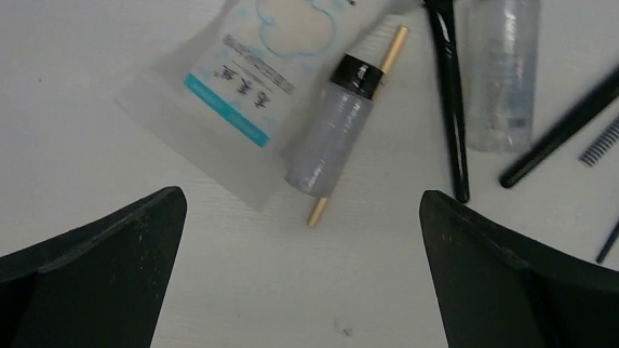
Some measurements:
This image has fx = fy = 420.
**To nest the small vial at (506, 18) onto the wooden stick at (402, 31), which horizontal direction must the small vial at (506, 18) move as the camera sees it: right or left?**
left

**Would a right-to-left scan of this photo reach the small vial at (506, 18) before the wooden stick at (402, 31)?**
yes

